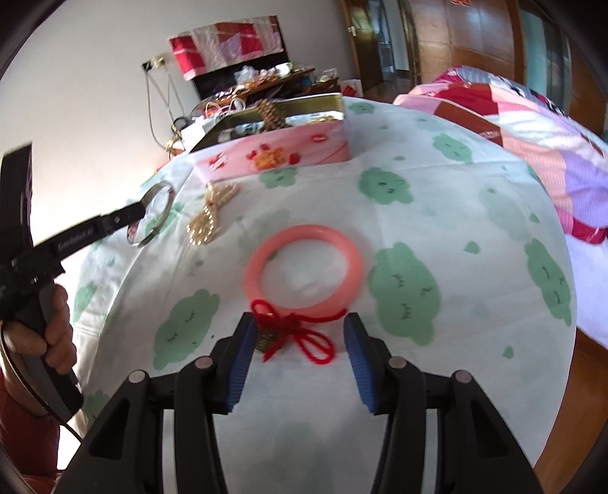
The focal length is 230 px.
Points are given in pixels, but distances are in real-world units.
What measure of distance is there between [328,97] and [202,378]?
37.4 centimetres

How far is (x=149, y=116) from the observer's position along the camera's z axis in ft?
3.373

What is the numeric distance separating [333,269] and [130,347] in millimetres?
166

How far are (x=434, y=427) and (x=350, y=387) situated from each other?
0.048 meters

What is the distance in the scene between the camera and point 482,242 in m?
0.125

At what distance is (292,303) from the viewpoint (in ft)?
0.466

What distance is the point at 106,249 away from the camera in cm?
23.1

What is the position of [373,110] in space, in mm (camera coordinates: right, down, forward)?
(123, -240, 305)

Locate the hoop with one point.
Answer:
(152, 215)

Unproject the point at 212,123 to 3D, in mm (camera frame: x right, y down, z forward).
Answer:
(-425, -685, 976)

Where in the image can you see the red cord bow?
[300, 331]

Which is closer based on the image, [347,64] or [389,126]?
[389,126]

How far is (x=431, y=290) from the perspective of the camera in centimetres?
12.0

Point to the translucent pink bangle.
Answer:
(304, 270)

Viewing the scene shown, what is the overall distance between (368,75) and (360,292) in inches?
139.66

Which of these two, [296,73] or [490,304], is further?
[296,73]

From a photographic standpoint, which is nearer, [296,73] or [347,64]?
[296,73]

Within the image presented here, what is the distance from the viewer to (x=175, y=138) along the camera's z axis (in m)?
1.194

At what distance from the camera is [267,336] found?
0.415 ft

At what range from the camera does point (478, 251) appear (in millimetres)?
123
